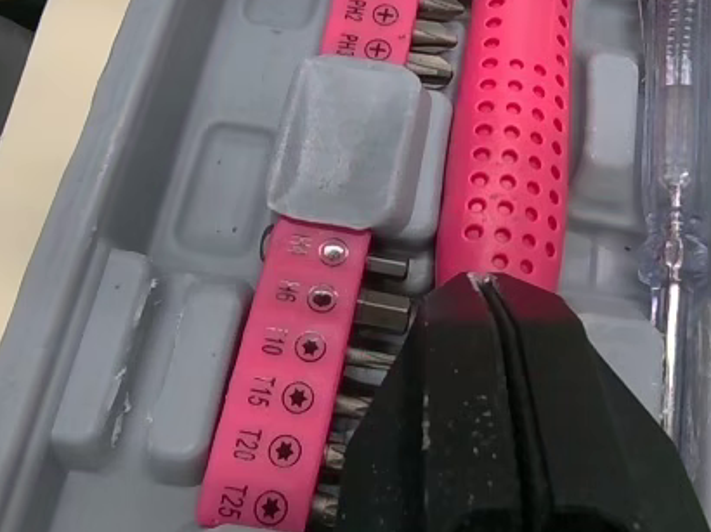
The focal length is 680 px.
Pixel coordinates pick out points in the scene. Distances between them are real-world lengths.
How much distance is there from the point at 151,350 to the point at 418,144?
0.178 ft

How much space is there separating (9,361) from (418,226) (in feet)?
0.211

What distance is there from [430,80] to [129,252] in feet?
0.195

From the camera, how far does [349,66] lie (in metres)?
0.116

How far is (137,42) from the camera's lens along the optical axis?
12.1 centimetres

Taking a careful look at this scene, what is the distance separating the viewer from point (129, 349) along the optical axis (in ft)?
0.356

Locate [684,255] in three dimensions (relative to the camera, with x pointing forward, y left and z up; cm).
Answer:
(10.9, -5.5, 0.2)

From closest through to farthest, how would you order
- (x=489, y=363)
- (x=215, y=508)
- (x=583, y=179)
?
(x=489, y=363), (x=215, y=508), (x=583, y=179)

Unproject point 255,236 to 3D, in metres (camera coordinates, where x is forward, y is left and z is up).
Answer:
(0.121, 0.017, 0.005)

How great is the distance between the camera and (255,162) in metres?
0.125

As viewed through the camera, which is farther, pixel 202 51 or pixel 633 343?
pixel 202 51

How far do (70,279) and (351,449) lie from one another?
0.063 m

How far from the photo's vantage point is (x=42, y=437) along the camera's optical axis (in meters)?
0.103

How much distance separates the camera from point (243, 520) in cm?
9.7

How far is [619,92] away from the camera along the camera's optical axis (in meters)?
0.121

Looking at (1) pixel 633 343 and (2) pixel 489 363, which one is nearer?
(2) pixel 489 363

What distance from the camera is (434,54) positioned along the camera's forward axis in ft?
0.411
